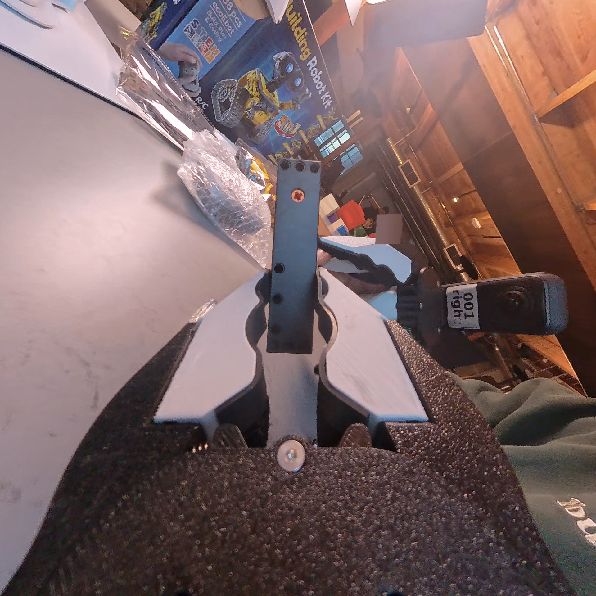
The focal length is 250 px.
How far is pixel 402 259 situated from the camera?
204 millimetres

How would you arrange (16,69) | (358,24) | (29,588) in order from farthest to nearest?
1. (358,24)
2. (16,69)
3. (29,588)

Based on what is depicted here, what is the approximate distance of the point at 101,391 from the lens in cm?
11.5

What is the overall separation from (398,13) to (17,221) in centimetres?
74.9

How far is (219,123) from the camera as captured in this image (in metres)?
0.470

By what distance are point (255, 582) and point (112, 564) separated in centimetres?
2.3

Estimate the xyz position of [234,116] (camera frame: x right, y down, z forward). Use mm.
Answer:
(-119, -337, 465)

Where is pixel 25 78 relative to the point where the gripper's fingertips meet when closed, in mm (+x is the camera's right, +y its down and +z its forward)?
(-180, -131, 13)

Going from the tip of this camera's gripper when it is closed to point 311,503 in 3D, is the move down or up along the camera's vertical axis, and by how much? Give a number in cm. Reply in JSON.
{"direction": "down", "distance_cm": 5.2}

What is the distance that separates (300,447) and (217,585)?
0.077 ft

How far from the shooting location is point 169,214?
8.86 inches

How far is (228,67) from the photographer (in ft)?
1.283

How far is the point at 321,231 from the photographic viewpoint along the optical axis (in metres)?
0.673

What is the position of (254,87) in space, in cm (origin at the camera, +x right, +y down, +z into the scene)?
(-7.5, -36.3, 43.2)

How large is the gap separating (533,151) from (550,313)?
4.257m

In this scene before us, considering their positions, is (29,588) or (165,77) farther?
(165,77)

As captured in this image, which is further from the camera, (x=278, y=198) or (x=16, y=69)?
(x=16, y=69)

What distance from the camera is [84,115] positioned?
195 mm

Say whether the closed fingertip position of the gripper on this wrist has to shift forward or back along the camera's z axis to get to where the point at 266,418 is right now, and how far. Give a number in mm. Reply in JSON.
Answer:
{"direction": "forward", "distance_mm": 47}

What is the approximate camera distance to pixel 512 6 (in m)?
2.751

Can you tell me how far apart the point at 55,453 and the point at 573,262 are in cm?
479.1

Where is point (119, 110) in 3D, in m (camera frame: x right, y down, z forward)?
(-0.171, -0.180, 0.239)

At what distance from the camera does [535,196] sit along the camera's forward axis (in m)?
3.181

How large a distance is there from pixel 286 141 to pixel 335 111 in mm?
118

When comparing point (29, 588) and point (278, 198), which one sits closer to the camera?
point (29, 588)

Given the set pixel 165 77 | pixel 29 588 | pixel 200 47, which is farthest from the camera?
pixel 200 47

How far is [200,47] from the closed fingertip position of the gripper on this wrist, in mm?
424
